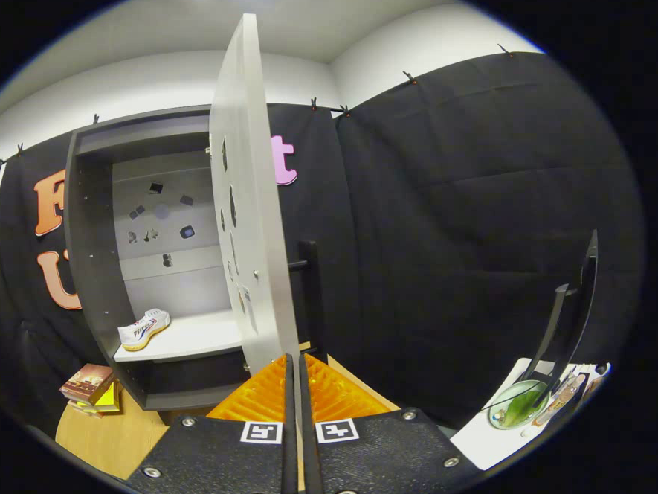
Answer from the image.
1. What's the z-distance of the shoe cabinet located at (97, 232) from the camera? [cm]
Approximately 39.1 cm.
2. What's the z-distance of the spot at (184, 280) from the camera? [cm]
Approximately 63.2 cm.
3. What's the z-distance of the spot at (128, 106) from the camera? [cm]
Approximately 79.5 cm.
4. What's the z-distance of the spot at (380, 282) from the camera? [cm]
Approximately 116.5 cm.
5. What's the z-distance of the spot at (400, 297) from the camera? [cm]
Approximately 106.8 cm.
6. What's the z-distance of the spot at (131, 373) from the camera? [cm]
Approximately 37.2 cm.
